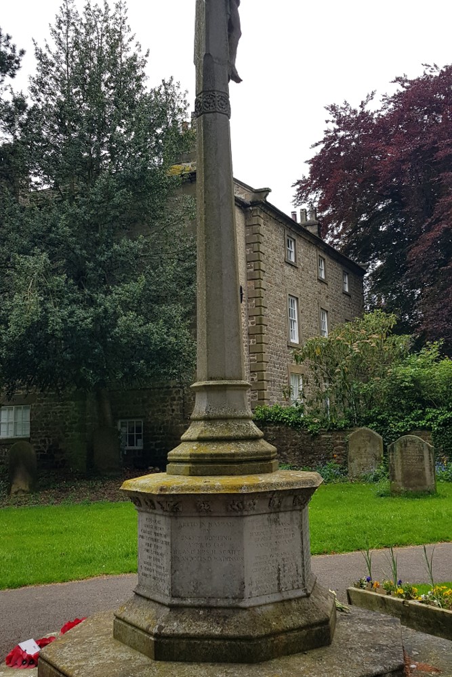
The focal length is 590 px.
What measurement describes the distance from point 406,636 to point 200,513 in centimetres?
194

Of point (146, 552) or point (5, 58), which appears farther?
point (5, 58)

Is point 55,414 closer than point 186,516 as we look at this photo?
No

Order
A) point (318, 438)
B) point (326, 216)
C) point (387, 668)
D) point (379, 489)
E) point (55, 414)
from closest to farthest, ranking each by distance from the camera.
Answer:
point (387, 668), point (379, 489), point (318, 438), point (55, 414), point (326, 216)

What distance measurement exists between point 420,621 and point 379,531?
455 centimetres

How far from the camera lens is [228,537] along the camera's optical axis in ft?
12.6

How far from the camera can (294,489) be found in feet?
12.9

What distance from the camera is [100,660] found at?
3.75m

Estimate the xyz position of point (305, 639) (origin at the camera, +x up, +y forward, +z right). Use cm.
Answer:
(-191, 377, 50)

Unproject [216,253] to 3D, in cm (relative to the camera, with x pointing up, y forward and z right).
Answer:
(67, 468, -7)

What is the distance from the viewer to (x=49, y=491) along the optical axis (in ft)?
51.9

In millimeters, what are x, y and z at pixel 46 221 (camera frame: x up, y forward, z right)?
(3310, 16688, -5056)

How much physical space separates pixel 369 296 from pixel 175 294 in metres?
15.5

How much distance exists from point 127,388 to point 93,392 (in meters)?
1.64

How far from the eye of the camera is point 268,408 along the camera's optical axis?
59.8 feet

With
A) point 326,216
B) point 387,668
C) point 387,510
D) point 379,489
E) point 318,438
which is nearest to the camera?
point 387,668

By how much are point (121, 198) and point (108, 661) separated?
584 inches

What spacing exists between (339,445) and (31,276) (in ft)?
31.2

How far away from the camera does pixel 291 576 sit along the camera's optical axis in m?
3.97

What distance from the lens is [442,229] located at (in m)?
25.2

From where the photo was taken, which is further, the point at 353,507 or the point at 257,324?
the point at 257,324

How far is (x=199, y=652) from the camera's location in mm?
3629

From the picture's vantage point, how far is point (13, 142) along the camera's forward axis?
58.3ft
